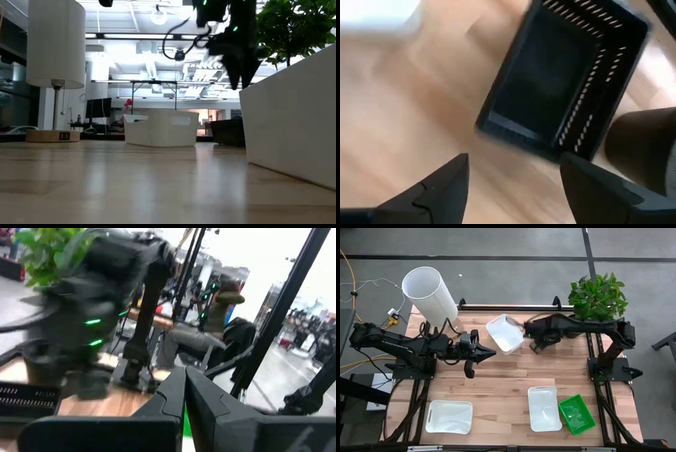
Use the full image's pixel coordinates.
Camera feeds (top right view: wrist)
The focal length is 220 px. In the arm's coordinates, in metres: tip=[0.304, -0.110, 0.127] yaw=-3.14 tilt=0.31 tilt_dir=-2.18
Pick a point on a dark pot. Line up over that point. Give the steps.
Dark pot: at (663, 143)
Spot straight below the gripper: (482, 126)
Offset right in the picture ≈ 0.154 m
Offset up in the picture ≈ -0.008 m
Picture right, in the arm's axes = (cos(yaw), sin(yaw)) = (cos(-3.14), sin(-3.14)) = (-1.000, -0.002)
Picture up, in the arm's axes = (-sin(yaw), cos(yaw)) = (0.002, -1.000)
Move = offset right * picture right + offset up * picture up = 0.154 * (-1.000, -0.002) + (-0.008) * (0.002, -1.000) = (-0.154, 0.008) m
Target = tip + move = (0.304, -0.110) + (-0.154, 0.008) = (0.150, -0.102) m
Length of the move = sqrt((-0.154)^2 + 0.008^2) = 0.154 m
Lined up already (within 0.02 m)? 0.154 >= 0.02, so no
